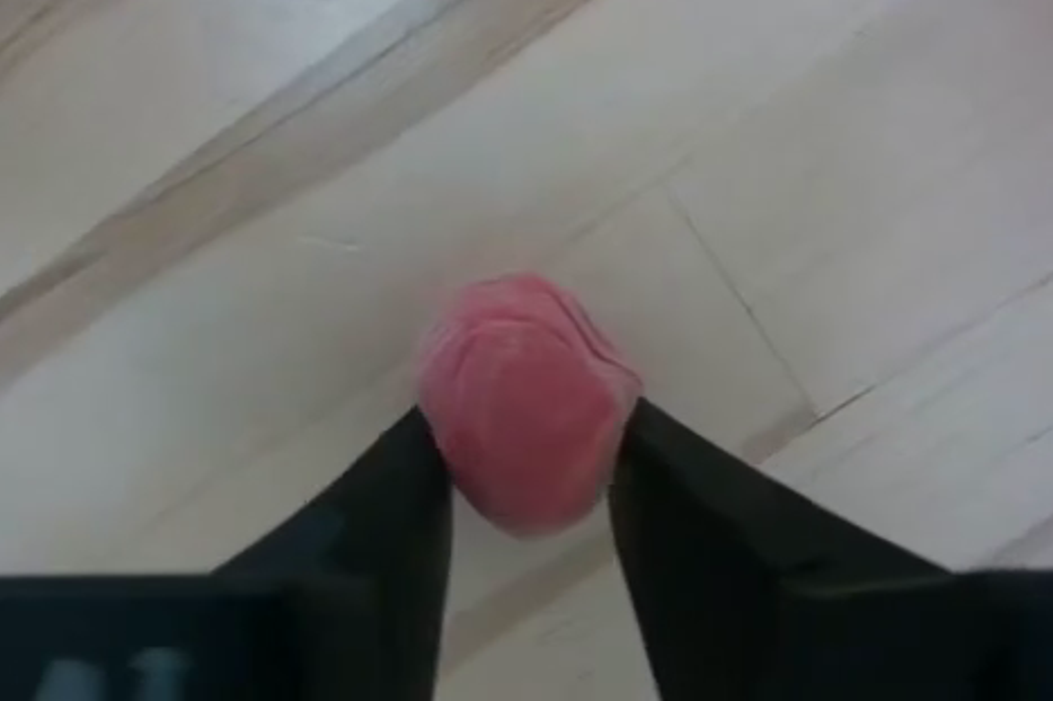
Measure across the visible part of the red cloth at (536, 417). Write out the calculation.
Physical span ~ 3.3 cm
Endpoints: (448, 309), (599, 494)
Span in the image = sqrt((599 - 448)**2 + (494 - 309)**2) = 239 px
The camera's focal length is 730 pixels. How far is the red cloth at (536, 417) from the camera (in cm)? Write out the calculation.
Distance = focal length * physical span / span in the image = 730 * 3.3 / 239 = 10.1 cm
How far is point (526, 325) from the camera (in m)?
0.10
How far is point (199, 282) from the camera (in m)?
0.11
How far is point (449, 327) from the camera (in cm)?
10.5
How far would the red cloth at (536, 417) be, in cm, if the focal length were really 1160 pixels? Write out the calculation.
Distance = focal length * physical span / span in the image = 1160 * 3.3 / 239 = 16.0 cm
